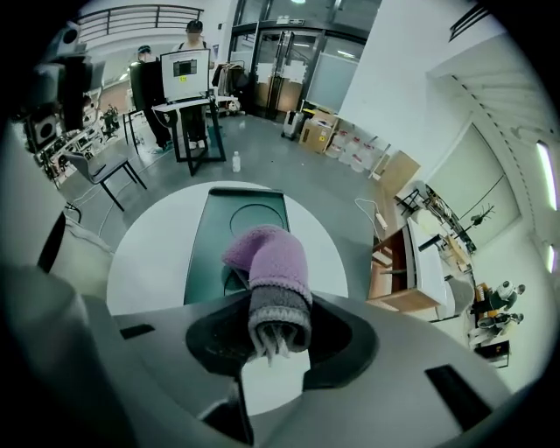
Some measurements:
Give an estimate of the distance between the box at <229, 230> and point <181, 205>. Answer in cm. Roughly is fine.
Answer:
Looks like 20 centimeters.
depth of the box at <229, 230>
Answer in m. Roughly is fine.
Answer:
Around 0.19 meters.
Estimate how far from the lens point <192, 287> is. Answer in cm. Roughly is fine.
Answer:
Roughly 13 centimeters.
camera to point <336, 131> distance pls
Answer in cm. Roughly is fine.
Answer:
208 centimeters or so.
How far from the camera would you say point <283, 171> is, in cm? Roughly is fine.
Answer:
163 centimeters or so.
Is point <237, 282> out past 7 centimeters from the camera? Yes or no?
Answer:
Yes.
